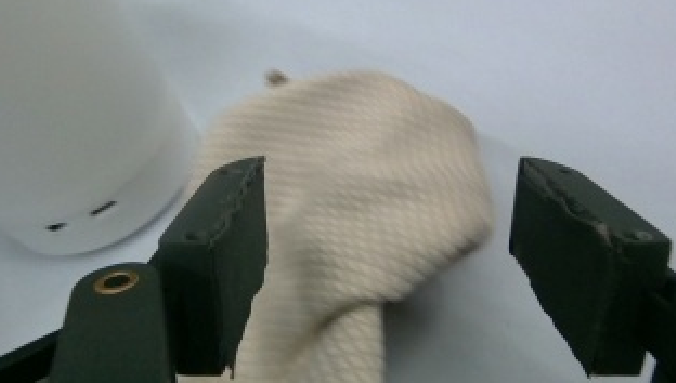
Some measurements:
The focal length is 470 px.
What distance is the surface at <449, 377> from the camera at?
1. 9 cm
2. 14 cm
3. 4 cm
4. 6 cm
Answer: 2. 14 cm
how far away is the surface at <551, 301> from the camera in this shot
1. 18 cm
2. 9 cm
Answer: 2. 9 cm
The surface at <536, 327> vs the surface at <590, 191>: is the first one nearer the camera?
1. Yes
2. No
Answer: 2. No
